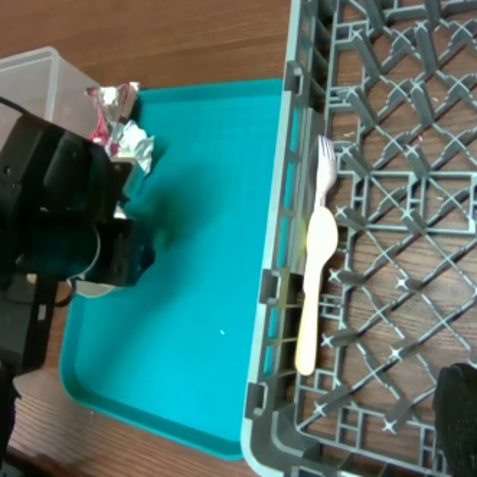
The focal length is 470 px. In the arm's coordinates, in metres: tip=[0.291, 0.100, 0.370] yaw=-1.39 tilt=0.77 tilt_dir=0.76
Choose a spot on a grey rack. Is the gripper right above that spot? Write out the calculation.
Grey rack: pixel (444, 51)
Going straight down, the gripper lands at: (420, 327)
Offset right in the image ≈ 0.040 m
Offset up in the image ≈ 0.255 m
Image right, in the arm's axes = (cos(yaw), sin(yaw)) = (cos(-1.39), sin(-1.39)) = (0.180, -0.984)
Image up, in the arm's axes = (-sin(yaw), cos(yaw)) = (0.984, 0.180)
Move = offset right × image right + offset up × image up = 0.040 × (0.180, -0.984) + 0.255 × (0.984, 0.180) = (0.258, 0.007) m
Target = tip + move = (0.291, 0.100) + (0.258, 0.007) = (0.549, 0.107) m
Distance to move = √(0.258² + 0.007²) = 0.258 m
Lined up (within 0.02 m)? 0.258 ≥ 0.02, so no
